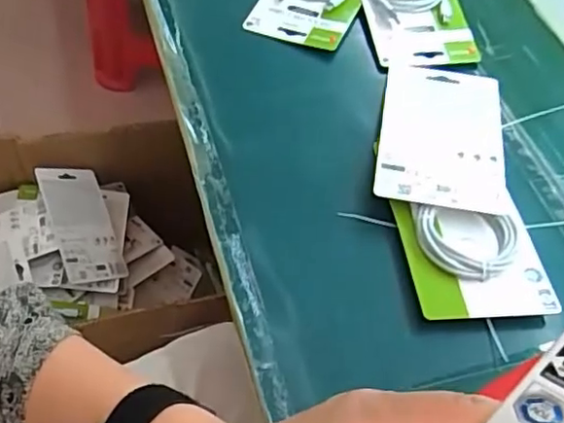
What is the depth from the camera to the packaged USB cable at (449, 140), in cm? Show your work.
Edge pixels: (440, 69), (440, 206)
Real size across the line of sight ≈ 11.9 cm
Size in the image = 206 − 69 = 137 px
Focal length ≈ 610 px
Depth = focal length × real size ÷ size in the image = 610 × 11.9 ÷ 137 = 53.0 cm
